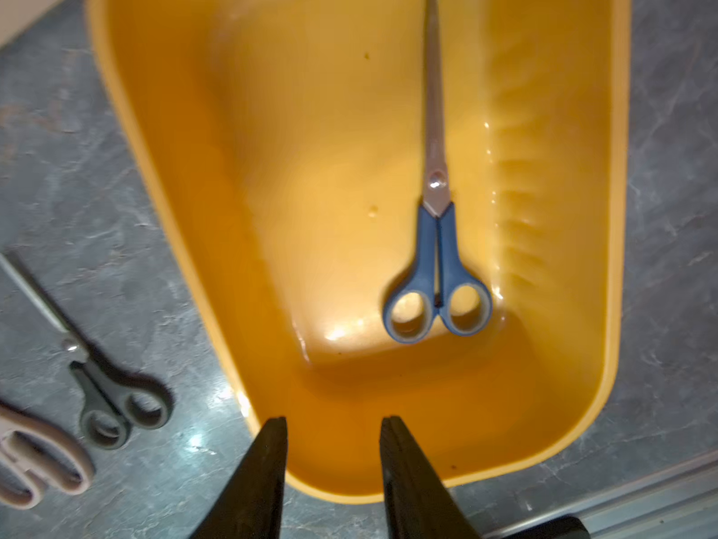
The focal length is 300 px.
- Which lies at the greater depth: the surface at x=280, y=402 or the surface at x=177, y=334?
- the surface at x=177, y=334
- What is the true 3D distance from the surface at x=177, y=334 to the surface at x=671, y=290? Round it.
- 33 centimetres
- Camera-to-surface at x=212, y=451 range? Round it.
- 22 centimetres
